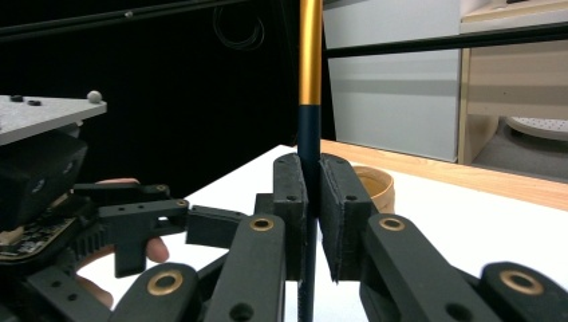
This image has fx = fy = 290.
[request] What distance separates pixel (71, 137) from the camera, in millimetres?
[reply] 152 millimetres
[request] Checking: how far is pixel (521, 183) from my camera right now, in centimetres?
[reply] 41.2 centimetres
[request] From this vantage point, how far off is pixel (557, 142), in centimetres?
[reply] 151.5 centimetres
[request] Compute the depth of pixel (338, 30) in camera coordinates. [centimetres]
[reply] 150.8 centimetres
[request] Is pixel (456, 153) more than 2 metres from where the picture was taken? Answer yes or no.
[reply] No
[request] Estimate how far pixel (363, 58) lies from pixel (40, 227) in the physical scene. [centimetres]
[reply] 157.1 centimetres
